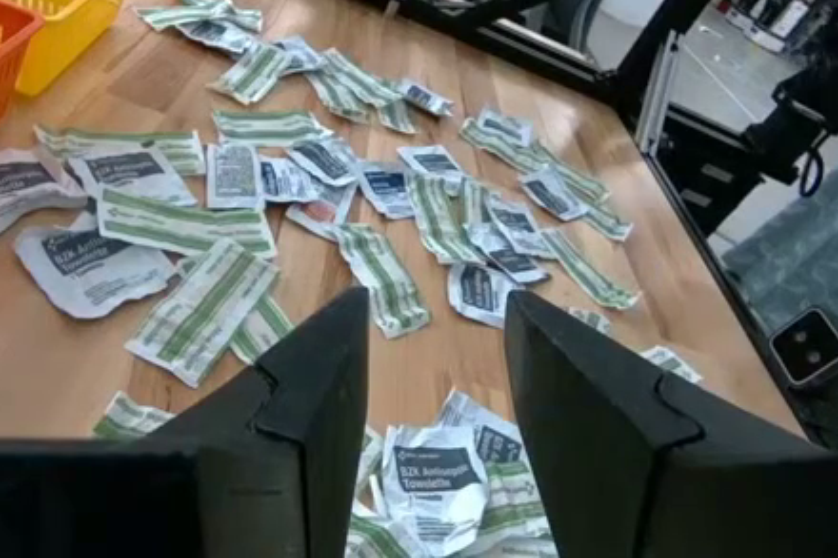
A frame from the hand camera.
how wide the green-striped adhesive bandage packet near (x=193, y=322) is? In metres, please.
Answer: 0.034 m.
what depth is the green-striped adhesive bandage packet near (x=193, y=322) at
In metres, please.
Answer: 0.276 m.
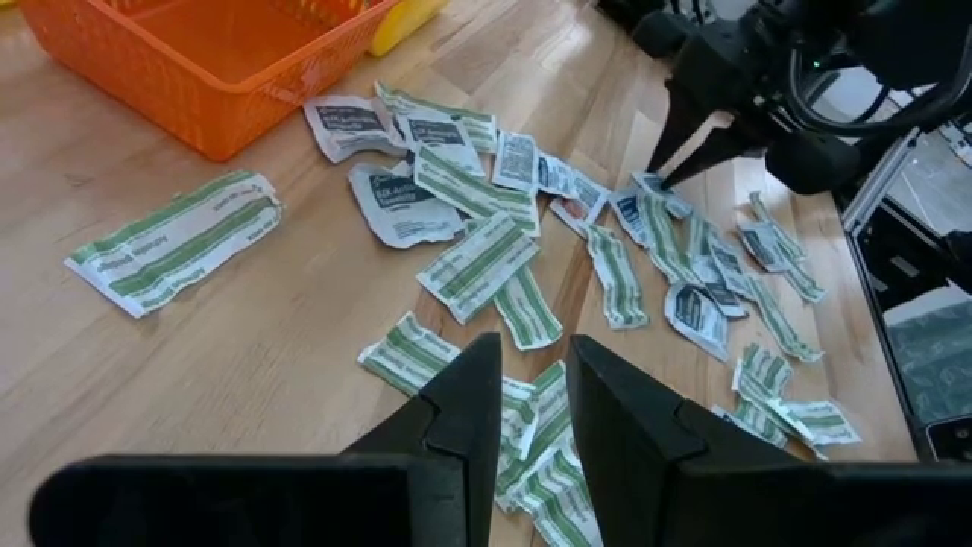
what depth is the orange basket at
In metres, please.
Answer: 0.270 m.
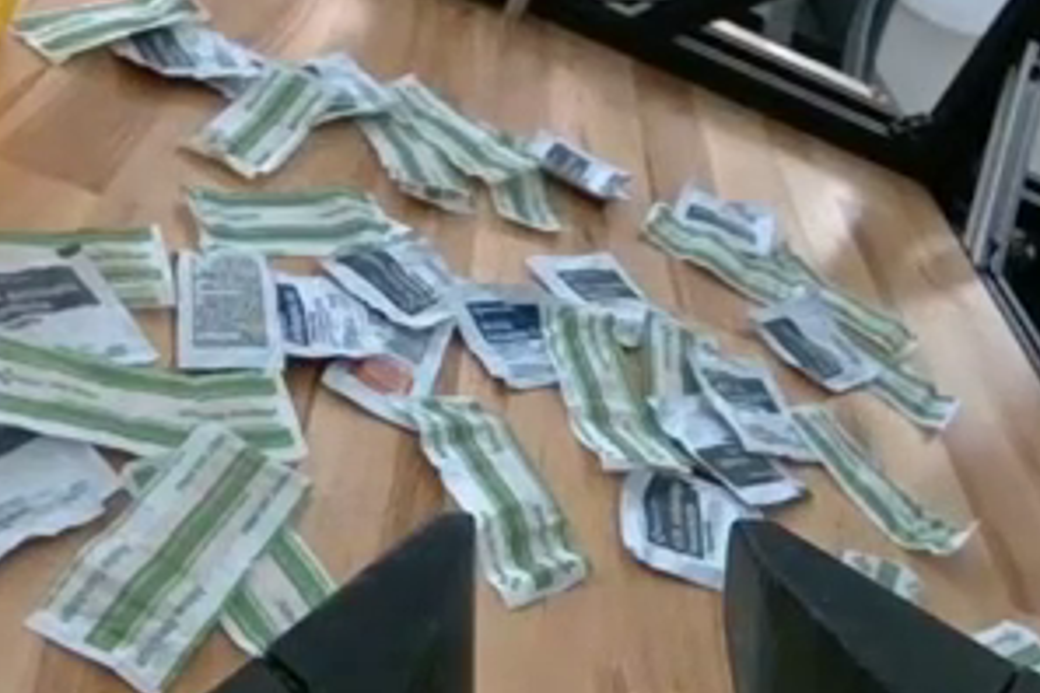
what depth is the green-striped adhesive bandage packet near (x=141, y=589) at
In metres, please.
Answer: 0.273 m.
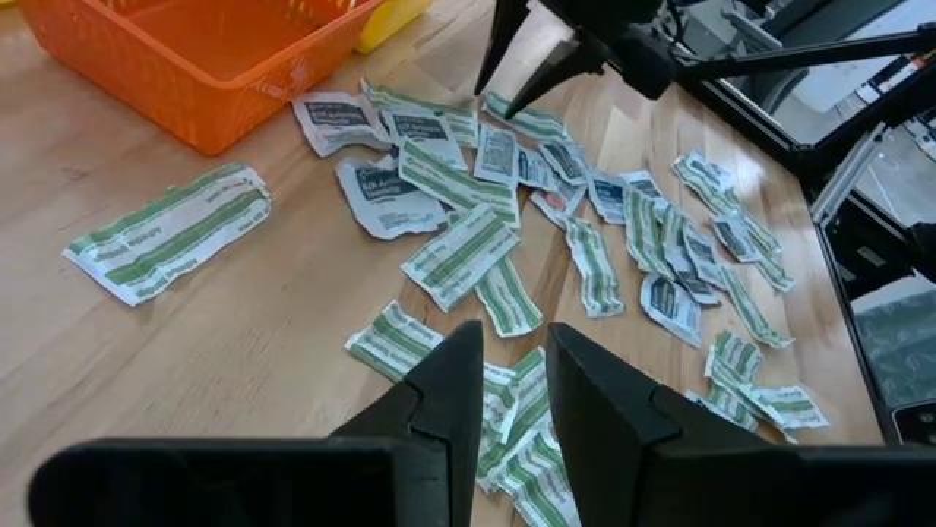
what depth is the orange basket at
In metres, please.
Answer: 0.187 m.
